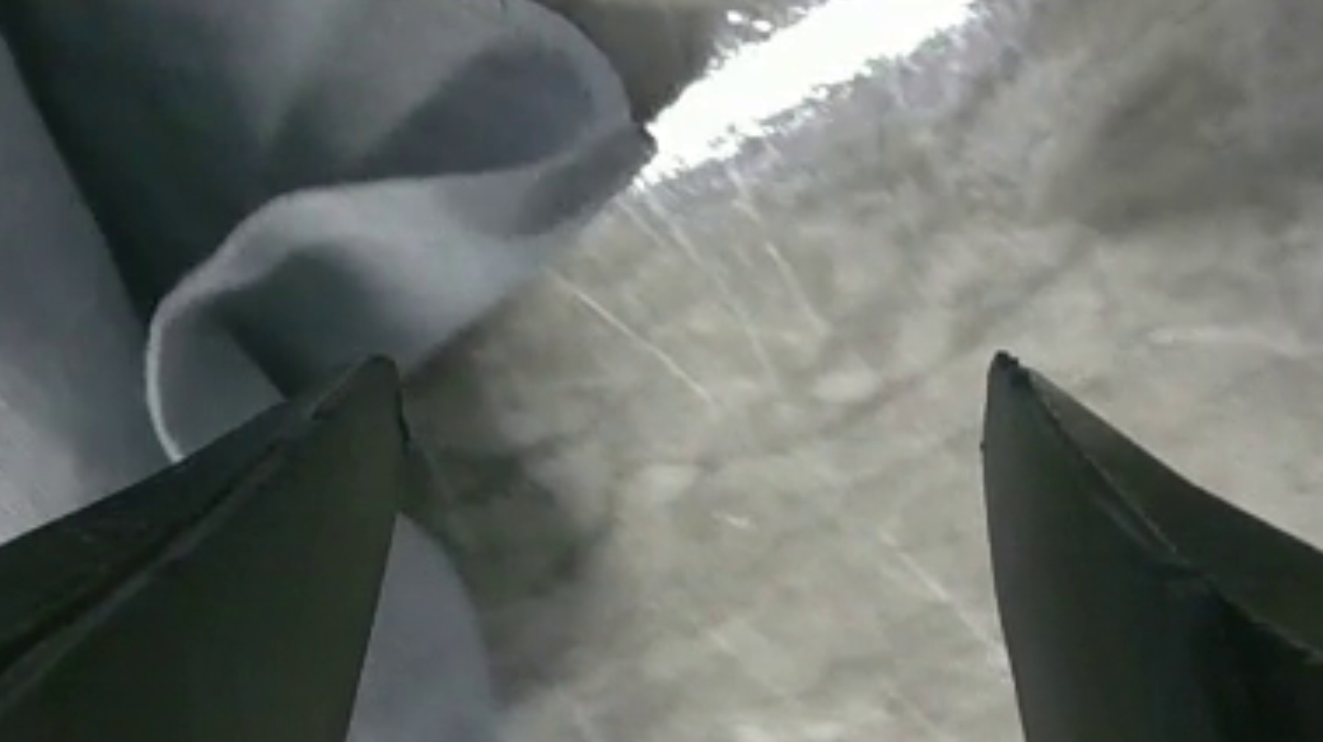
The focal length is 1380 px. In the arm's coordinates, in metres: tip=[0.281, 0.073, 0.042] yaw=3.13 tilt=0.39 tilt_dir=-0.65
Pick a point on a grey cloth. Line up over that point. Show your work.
Grey cloth: pixel (26, 145)
Going straight down, the gripper lands at: (777, 224)
Gap right in the picture ~ -0.078 m
Gap up in the picture ~ 0.018 m
Picture right, in the arm's axes = (cos(yaw), sin(yaw)) = (cos(3.13), sin(3.13)) = (-1.000, 0.012)
Picture up, in the arm's axes = (-sin(yaw), cos(yaw)) = (-0.012, -1.000)
Move = gap right * picture right + gap up * picture up = -0.078 * (-1.000, 0.012) + 0.018 * (-0.012, -1.000) = (0.078, -0.019) m
New position = tip + move = (0.281, 0.073) + (0.078, -0.019) = (0.359, 0.054) m
Distance to move = sqrt(0.078**2 + (-0.019)**2) = 0.080 m
Lined up already (within 0.02 m)? 0.080 >= 0.02, so no
